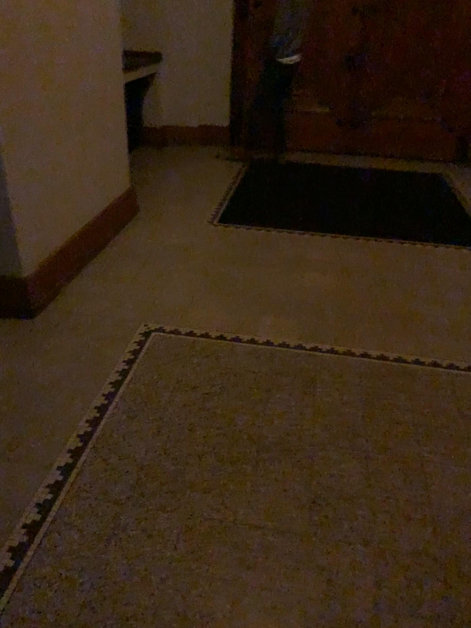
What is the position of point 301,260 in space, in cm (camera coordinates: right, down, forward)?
(45, -31, 345)

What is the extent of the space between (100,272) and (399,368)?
1.80 m

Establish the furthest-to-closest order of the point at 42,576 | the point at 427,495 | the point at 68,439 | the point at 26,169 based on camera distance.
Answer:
1. the point at 26,169
2. the point at 68,439
3. the point at 427,495
4. the point at 42,576

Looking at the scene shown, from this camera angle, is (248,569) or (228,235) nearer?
(248,569)

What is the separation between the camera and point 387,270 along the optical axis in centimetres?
337

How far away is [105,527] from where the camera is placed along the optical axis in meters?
1.62

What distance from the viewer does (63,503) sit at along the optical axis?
169 cm

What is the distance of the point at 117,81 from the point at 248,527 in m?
3.07

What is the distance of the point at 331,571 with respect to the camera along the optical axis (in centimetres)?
153

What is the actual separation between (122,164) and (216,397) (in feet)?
7.50

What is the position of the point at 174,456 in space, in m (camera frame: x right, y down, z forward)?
(-0.22, 0.54, 1.89)

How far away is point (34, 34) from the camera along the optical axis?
95.8 inches

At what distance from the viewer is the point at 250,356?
246cm

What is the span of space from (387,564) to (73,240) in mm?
2385

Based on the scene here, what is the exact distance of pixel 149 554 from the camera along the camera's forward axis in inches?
60.8

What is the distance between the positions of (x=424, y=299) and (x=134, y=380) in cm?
176

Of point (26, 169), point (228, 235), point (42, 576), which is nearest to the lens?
point (42, 576)

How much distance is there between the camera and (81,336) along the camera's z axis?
2.54 meters

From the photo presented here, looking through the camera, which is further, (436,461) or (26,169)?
(26,169)

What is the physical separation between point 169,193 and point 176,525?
10.9 ft

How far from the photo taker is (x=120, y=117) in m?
3.68

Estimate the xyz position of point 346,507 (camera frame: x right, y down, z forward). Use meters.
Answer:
(0.37, 0.67, 1.73)

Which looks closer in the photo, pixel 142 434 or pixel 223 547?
pixel 223 547
